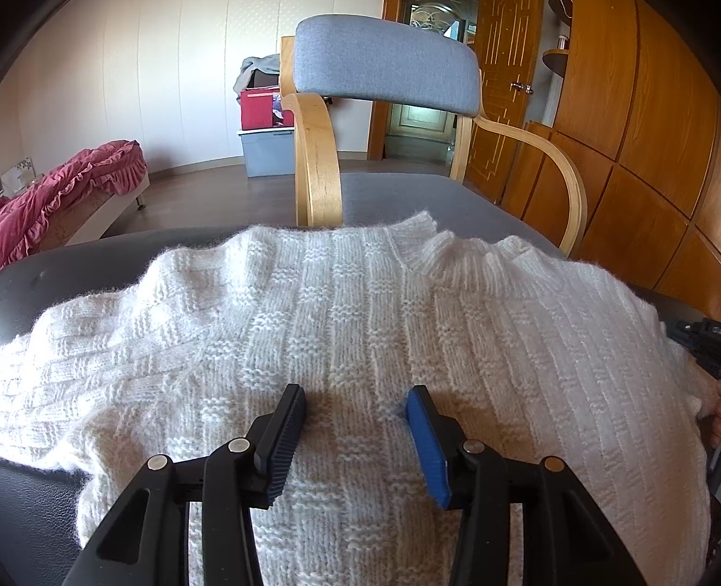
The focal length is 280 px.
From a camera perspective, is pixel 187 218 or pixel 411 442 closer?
pixel 411 442

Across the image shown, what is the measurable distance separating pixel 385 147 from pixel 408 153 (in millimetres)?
284

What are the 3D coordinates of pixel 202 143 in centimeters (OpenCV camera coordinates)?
(-117.9, -116.7, 168.3)

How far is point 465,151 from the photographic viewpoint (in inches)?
25.99

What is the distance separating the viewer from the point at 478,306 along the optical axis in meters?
0.161

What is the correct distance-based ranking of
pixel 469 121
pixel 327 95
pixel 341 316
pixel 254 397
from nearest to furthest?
pixel 254 397, pixel 341 316, pixel 327 95, pixel 469 121

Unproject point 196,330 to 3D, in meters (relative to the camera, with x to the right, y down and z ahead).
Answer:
(-0.081, 0.017, 0.122)

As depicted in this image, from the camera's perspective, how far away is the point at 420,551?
64mm

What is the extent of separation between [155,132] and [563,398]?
2.529 metres

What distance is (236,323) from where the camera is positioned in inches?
5.14

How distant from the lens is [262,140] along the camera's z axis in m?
1.496

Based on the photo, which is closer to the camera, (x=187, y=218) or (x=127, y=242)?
(x=127, y=242)

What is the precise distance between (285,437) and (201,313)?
0.283 ft

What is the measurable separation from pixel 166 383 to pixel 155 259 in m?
0.085

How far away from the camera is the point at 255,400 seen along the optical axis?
10.4 cm

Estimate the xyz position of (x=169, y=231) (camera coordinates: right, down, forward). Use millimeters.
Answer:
(-183, -64, 223)

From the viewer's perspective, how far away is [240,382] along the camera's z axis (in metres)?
0.108

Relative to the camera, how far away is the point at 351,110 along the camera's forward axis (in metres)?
1.784

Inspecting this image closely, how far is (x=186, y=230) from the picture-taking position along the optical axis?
0.224 metres

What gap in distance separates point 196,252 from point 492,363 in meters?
0.181

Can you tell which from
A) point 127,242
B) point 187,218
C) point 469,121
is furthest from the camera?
point 187,218

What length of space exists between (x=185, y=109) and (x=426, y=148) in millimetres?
2179

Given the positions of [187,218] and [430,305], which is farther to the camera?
[187,218]
